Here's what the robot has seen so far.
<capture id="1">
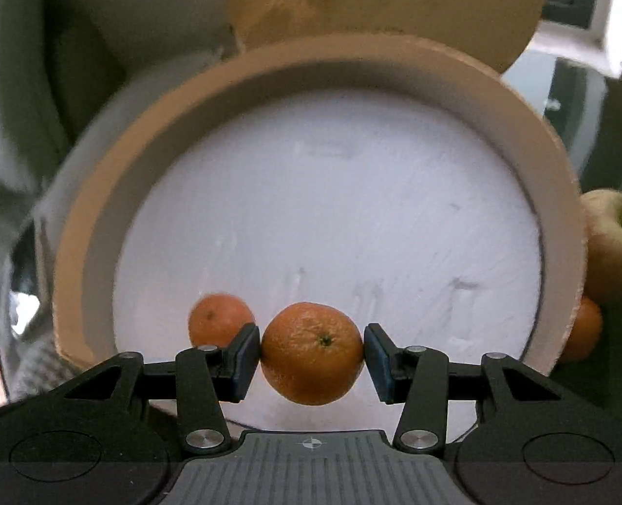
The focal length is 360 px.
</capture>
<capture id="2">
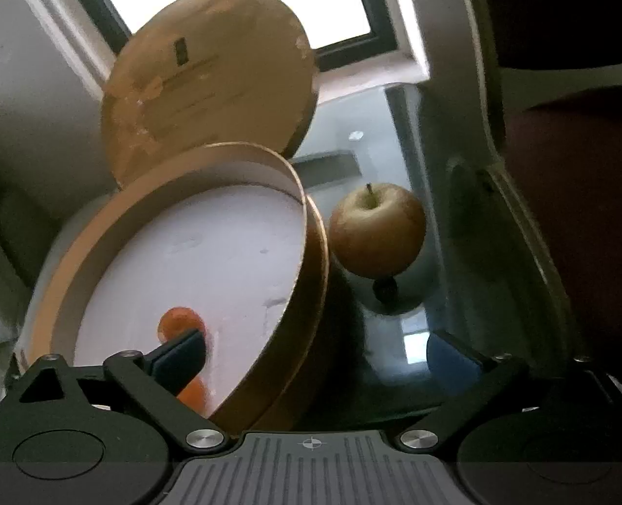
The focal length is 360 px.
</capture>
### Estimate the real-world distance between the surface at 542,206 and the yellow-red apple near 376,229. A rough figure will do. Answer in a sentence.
The 3D distance between the surface at 542,206 and the yellow-red apple near 376,229 comes to 19 centimetres.

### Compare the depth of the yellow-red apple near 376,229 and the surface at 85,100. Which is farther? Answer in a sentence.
Between the surface at 85,100 and the yellow-red apple near 376,229, the one that lies farther from the camera is the surface at 85,100.

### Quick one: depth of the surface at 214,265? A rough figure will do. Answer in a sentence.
The surface at 214,265 has a depth from the camera of 36 centimetres.

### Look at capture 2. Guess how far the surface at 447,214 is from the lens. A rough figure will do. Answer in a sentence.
Along the camera's viewing axis, the surface at 447,214 is 37 centimetres out.

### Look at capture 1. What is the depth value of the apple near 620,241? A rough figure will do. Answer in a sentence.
The distance from the camera to the apple near 620,241 is 16 centimetres.

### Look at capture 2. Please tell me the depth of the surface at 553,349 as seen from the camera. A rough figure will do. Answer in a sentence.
Looking through the camera, the surface at 553,349 is about 24 centimetres away.

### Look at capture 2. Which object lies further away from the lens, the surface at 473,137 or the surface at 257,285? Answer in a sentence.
Of the surface at 473,137 and the surface at 257,285, the camera is farther from the surface at 473,137.

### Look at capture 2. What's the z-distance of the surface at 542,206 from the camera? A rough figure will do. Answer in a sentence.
Along the camera's viewing axis, the surface at 542,206 is 31 centimetres out.

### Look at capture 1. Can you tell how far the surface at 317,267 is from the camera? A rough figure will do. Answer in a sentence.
The surface at 317,267 has a depth from the camera of 23 centimetres.

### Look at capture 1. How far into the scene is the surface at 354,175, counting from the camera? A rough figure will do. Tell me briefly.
The surface at 354,175 is at a depth of 26 centimetres.

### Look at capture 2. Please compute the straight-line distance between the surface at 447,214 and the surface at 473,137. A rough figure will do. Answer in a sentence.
The surface at 447,214 and the surface at 473,137 sit about 14 centimetres from each other.

